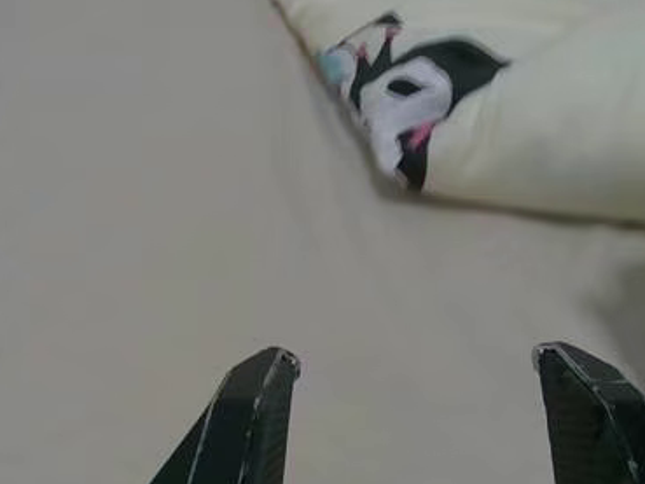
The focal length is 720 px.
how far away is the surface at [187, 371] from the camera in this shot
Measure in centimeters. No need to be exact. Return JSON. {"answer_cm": 35}
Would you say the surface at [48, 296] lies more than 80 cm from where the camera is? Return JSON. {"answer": false}
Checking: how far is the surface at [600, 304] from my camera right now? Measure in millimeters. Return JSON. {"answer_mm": 373}
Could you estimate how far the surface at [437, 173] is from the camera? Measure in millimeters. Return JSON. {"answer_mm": 419}
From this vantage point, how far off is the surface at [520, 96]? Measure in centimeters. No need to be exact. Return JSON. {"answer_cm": 41}
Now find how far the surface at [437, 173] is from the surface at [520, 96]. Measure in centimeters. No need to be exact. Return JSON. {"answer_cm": 6}
